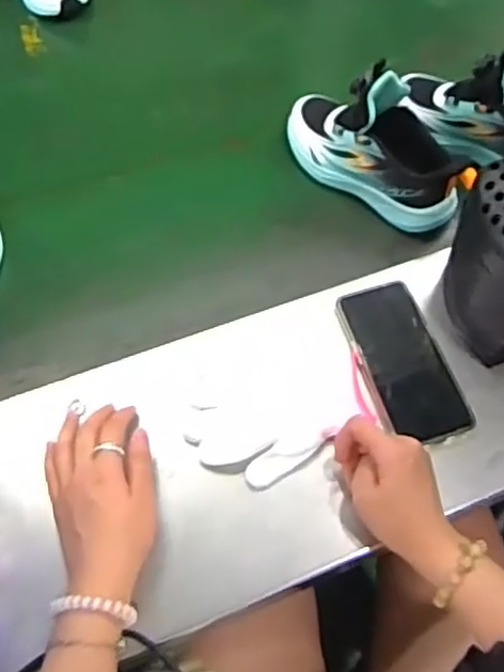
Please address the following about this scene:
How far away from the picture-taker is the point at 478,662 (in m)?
0.515

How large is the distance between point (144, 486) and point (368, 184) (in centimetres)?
39.0

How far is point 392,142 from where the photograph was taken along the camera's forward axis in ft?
2.386

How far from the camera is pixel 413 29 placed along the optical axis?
90.2 centimetres

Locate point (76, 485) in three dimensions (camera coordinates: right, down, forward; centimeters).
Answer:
(-13.5, 11.4, 53.8)

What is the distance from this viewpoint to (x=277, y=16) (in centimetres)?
95.8

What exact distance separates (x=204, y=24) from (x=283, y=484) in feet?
2.320

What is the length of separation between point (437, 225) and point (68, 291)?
39.4cm

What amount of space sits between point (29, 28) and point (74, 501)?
67.2cm

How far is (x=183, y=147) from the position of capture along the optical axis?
2.480ft

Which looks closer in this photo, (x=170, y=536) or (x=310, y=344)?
(x=170, y=536)

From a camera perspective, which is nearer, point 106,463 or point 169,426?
point 106,463

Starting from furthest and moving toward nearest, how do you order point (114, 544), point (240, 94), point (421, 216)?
1. point (240, 94)
2. point (421, 216)
3. point (114, 544)

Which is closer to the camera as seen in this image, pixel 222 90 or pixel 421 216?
pixel 421 216

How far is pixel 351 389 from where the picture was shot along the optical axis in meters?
0.618

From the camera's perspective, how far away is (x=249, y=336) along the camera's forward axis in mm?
665

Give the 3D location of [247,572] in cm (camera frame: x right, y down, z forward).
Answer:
(-0.3, 18.9, 56.3)

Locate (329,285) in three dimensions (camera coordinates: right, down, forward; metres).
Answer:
(0.082, -0.054, 0.704)

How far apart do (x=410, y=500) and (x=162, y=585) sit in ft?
0.682

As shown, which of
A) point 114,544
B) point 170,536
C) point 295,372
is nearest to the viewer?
point 114,544

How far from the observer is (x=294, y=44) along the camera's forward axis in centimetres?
91.6

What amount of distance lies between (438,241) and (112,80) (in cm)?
49.1

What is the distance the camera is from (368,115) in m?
0.668
